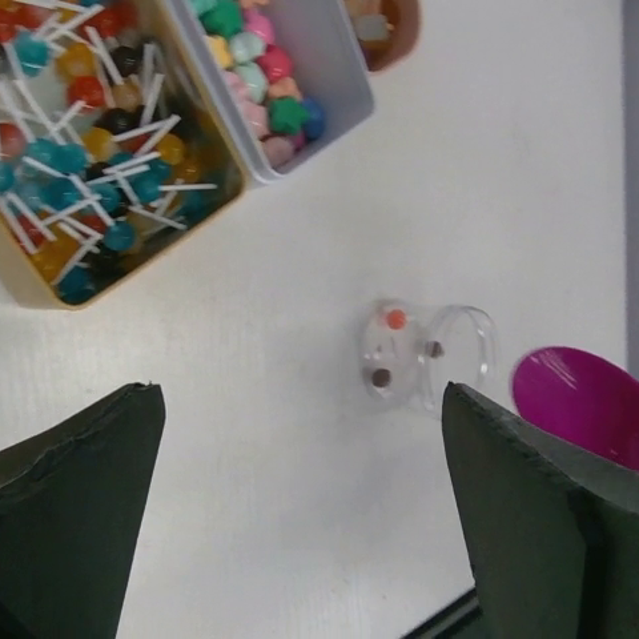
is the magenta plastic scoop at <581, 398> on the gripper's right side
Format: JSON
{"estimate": true}
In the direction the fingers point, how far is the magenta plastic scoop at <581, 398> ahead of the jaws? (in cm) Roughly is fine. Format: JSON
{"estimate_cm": 9}
